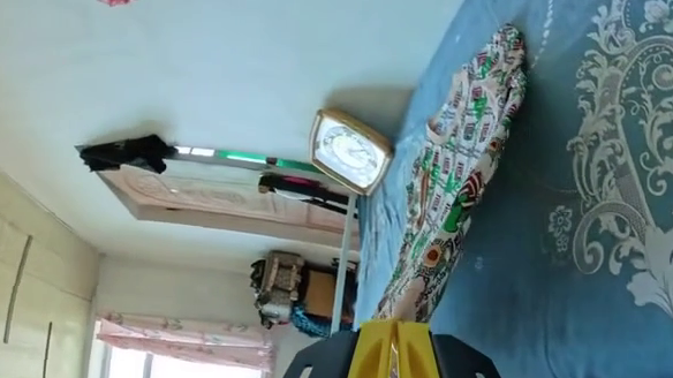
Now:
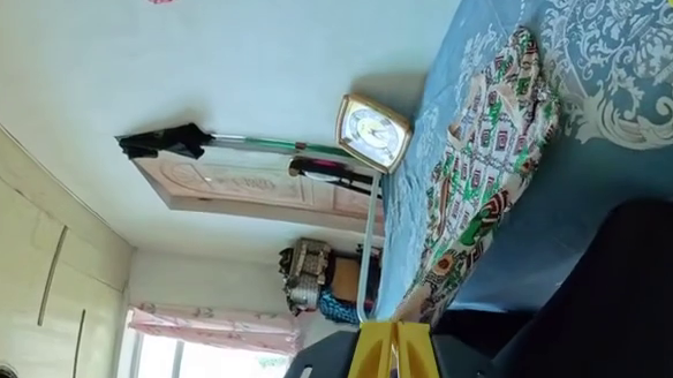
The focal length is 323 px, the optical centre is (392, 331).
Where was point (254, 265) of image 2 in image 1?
[225, 275]
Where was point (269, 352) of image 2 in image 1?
[240, 366]
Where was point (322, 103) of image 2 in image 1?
[293, 117]
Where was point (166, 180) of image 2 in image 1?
[131, 190]
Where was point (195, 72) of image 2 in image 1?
[155, 81]
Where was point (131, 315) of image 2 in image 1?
[99, 326]
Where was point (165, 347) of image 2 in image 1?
[134, 360]
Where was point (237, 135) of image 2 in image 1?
[204, 147]
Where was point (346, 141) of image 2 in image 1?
[320, 158]
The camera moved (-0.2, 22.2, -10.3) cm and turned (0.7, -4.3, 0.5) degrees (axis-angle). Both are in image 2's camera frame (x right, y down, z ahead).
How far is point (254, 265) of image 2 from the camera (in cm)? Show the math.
Same point in image 1: (225, 275)
Lens distortion: too large to triangulate
Estimated depth ~ 394.7 cm
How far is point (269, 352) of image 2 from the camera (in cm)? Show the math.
Same point in image 1: (240, 366)
Lens distortion: too large to triangulate
Estimated depth ~ 390.3 cm
